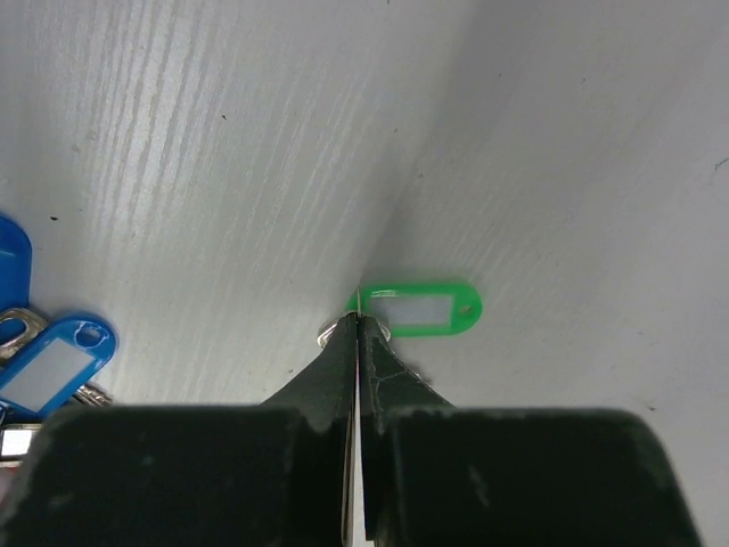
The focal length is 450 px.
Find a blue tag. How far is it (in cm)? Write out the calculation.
Position in the image: (76, 344)
Opposite edges: (8, 409), (101, 320)
Size in the image = √((101 − 8)² + (409 − 320)²) = 129 px
Actual size ≈ 4.6 cm
Distance from the camera = focal length × actual size / size in the image = 450 × 4.6 / 129 = 16.0 cm
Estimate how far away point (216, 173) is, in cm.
13.3
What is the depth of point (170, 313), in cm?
15.3
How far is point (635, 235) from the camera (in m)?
0.156
